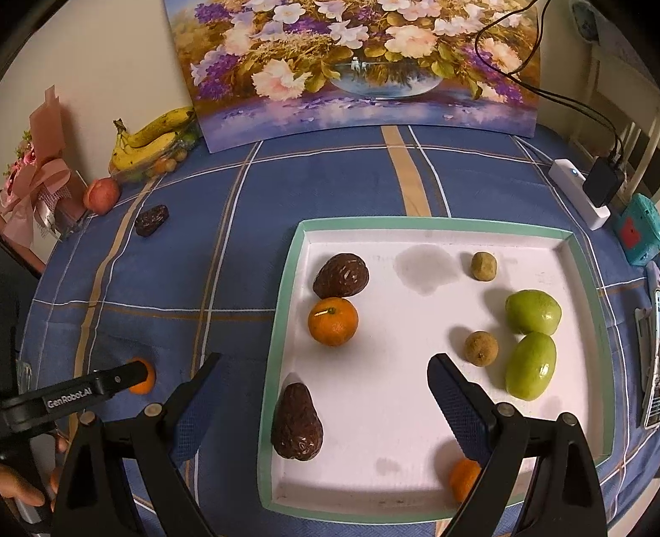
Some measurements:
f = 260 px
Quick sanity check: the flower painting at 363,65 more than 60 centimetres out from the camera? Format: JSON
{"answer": false}
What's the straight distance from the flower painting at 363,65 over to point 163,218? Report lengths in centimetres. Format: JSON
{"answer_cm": 35.3}
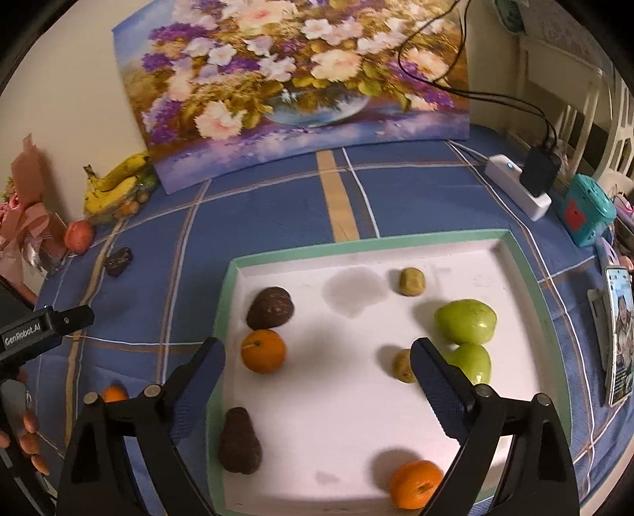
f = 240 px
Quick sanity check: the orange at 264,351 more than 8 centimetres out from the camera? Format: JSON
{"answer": true}
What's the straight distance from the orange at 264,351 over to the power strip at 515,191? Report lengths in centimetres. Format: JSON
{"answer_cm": 37.1}
